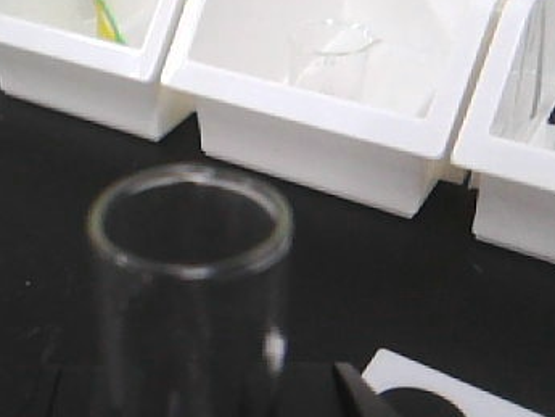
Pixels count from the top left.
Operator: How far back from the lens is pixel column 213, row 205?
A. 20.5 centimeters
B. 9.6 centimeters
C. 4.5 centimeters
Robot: B
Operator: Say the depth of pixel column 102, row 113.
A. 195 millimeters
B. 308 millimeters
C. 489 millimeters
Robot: C
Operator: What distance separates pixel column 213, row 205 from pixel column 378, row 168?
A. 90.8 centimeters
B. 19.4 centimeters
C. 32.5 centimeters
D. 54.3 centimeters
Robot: C
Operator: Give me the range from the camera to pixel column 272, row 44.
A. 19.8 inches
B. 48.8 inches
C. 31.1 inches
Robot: A
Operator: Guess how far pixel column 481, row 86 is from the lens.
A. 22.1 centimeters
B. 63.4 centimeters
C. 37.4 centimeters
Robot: C
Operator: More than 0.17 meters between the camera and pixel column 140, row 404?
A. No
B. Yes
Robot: A
